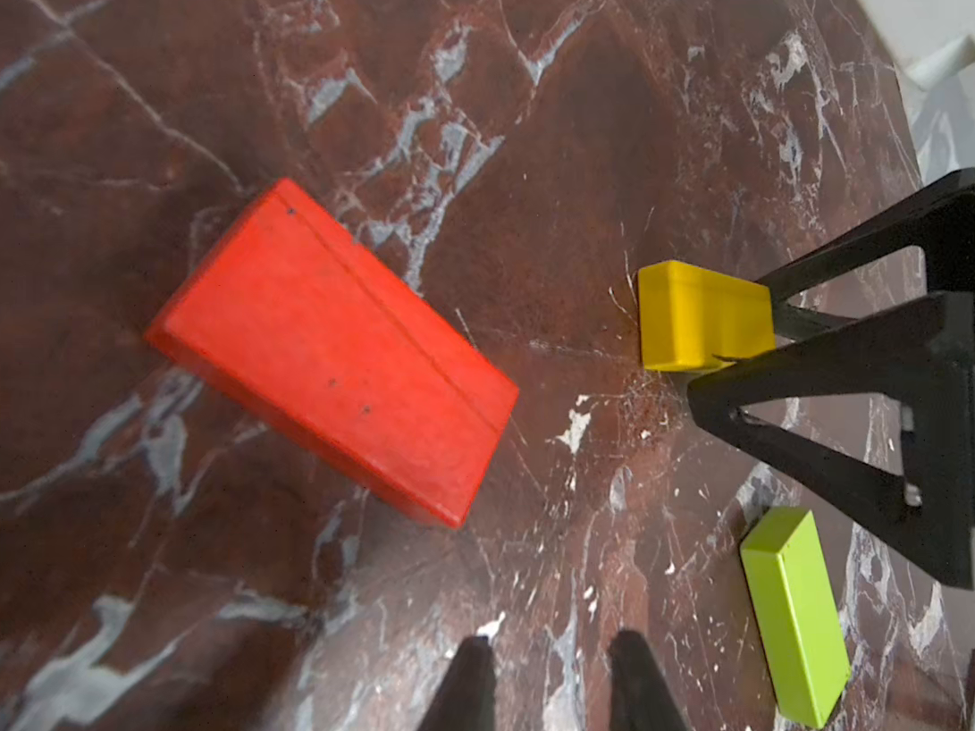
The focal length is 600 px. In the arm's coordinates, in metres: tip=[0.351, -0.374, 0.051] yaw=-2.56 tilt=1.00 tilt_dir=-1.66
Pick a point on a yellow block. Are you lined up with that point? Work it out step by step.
Yellow block: at (704, 309)
Where the gripper would land, going straight down: (426, 627)
Error right in the image: about 0.083 m
Error up in the image: about 0.075 m
Image right, in the arm's axes = (cos(yaw), sin(yaw)) = (cos(-2.56), sin(-2.56)) = (-0.836, -0.549)
Image up, in the arm's axes = (-sin(yaw), cos(yaw)) = (0.549, -0.836)
Move = error right * image right + error up * image up = 0.083 * (-0.836, -0.549) + 0.075 * (0.549, -0.836) = (-0.028, -0.108) m
Target = tip + move = (0.351, -0.374) + (-0.028, -0.108) = (0.323, -0.482) m
Length of the move = sqrt((-0.028)^2 + (-0.108)^2) = 0.112 m
Lined up (within 0.02 m)? 0.112 >= 0.02, so no
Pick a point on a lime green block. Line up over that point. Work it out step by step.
Lime green block: at (782, 547)
Where the gripper would land, going straight down: (426, 627)
Error right in the image: about 0.126 m
Error up in the image: about 0.008 m
Image right, in the arm's axes = (cos(yaw), sin(yaw)) = (cos(-2.56), sin(-2.56)) = (-0.836, -0.549)
Image up, in the arm's axes = (-sin(yaw), cos(yaw)) = (0.549, -0.836)
Move = error right * image right + error up * image up = 0.126 * (-0.836, -0.549) + 0.008 * (0.549, -0.836) = (-0.101, -0.076) m
Target = tip + move = (0.351, -0.374) + (-0.101, -0.076) = (0.250, -0.450) m
Length of the move = sqrt((-0.101)^2 + (-0.076)^2) = 0.126 m
Lined up to begin with (within 0.02 m)? 0.126 >= 0.02, so no
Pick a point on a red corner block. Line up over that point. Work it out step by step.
Red corner block: at (293, 320)
Where the gripper would land, going straight down: (426, 627)
Error right in the image: about -0.038 m
Error up in the image: about 0.050 m
Image right, in the arm's axes = (cos(yaw), sin(yaw)) = (cos(-2.56), sin(-2.56)) = (-0.836, -0.549)
Image up, in the arm's axes = (-sin(yaw), cos(yaw)) = (0.549, -0.836)
Move = error right * image right + error up * image up = -0.038 * (-0.836, -0.549) + 0.050 * (0.549, -0.836) = (0.059, -0.021) m
Target = tip + move = (0.351, -0.374) + (0.059, -0.021) = (0.410, -0.395) m
Length of the move = sqrt(0.059^2 + (-0.021)^2) = 0.063 m
Lined up to begin with (within 0.02 m)? 0.063 >= 0.02, so no
